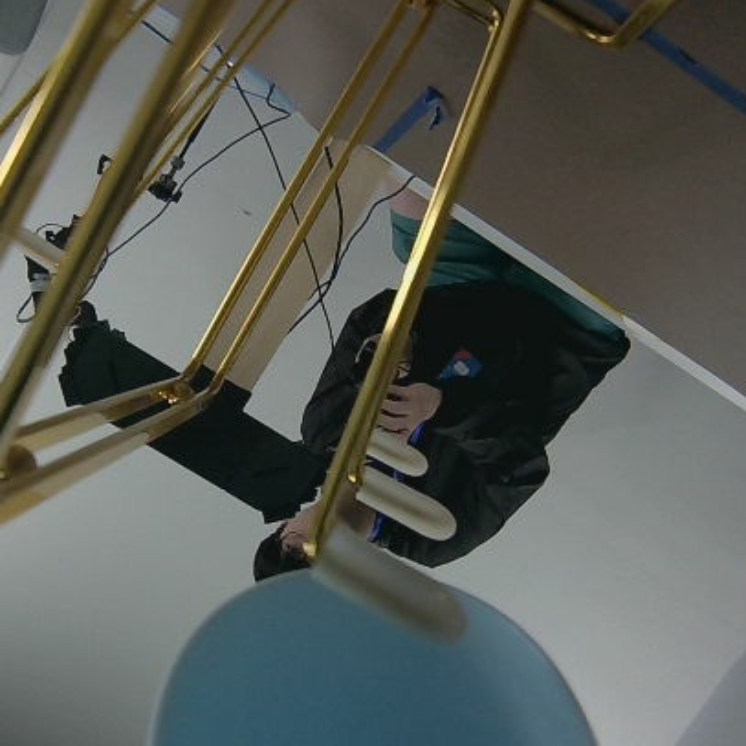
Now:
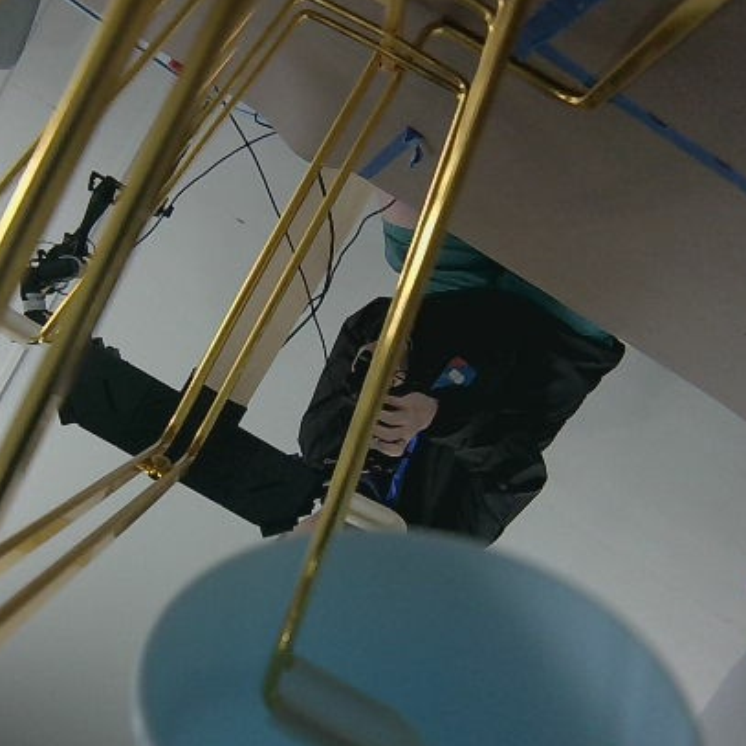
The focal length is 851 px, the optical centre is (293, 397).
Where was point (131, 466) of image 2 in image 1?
[150, 394]
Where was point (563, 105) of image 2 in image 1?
[592, 45]
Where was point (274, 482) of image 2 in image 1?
[276, 468]
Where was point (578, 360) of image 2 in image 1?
[583, 354]
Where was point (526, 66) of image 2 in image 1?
[556, 5]
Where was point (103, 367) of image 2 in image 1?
[109, 348]
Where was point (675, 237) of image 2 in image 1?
[696, 193]
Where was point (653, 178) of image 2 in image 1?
[678, 126]
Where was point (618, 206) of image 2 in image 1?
[640, 161]
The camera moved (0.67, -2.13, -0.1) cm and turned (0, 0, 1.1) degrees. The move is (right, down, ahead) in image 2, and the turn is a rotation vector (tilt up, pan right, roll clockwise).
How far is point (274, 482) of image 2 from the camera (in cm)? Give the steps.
Match in image 1: (276, 468)
Lens distortion: small
Corrected for the turn = (276, 468) rotated by (0, 0, -1.1) degrees = (277, 468)
Shift in y = 468 − 482 = -14 px
Pixels from centre = 468 − 397 = 71 px
Depth = (focal length × move down − pixels from centre × move ahead) ÷ shift = (851 × (-2.13) − 71 × (-0.1)) ÷ (-14) = (-1812.63 − (-7.1)) ÷ (-14) = -1805.53 ÷ (-14) = 129.0 cm
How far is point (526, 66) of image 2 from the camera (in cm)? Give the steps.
Match in image 1: (556, 5)
Lens distortion: small
Corrected for the turn = (556, 5) rotated by (0, 0, -1.1) degrees = (548, 0)
Shift in y = 0 − 66 = -66 px
Pixels from centre = 0 − 397 = -397 px
Depth = (focal length × move down − pixels from centre × move ahead) ÷ shift = (851 × (-2.13) − (-397) × (-0.1)) ÷ (-66) = (-1812.63 − 39.7) ÷ (-66) = -1852.33 ÷ (-66) = 28.1 cm
